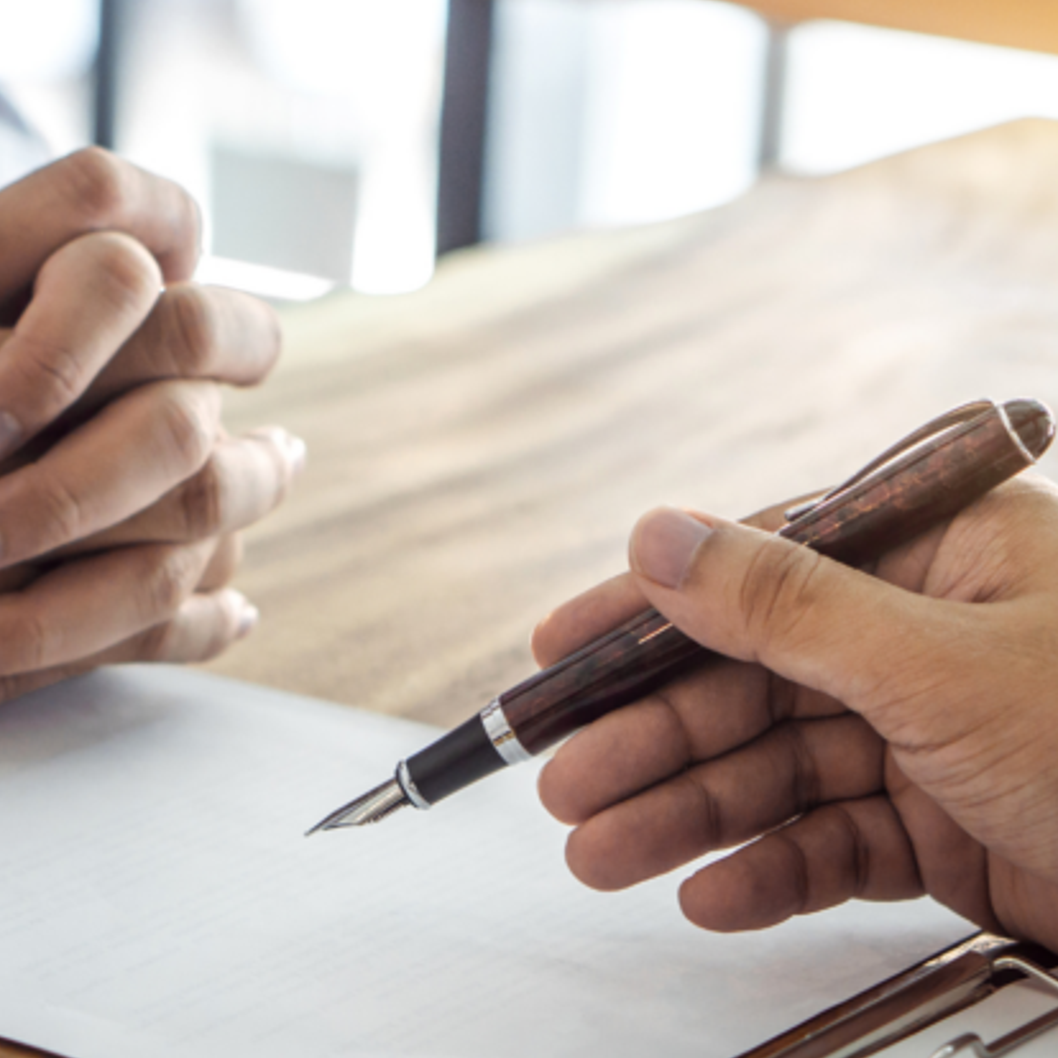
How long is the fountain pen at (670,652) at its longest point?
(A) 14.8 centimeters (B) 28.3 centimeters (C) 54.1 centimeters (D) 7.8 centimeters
A
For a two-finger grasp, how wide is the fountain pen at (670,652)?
1.2 centimeters
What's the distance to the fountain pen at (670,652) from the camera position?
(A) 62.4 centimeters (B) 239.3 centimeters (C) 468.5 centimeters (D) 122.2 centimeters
A
